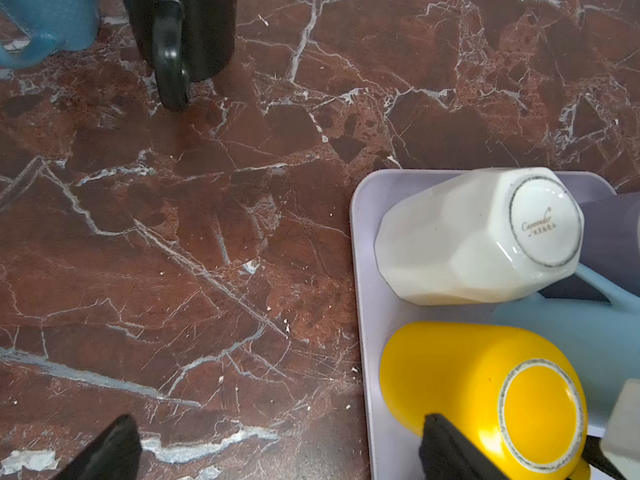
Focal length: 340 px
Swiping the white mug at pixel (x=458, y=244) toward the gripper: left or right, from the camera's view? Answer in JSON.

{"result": "left"}

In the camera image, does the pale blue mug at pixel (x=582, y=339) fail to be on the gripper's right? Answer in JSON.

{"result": "no"}

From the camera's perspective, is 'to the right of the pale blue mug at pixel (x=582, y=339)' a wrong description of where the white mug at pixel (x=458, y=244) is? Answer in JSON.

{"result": "yes"}

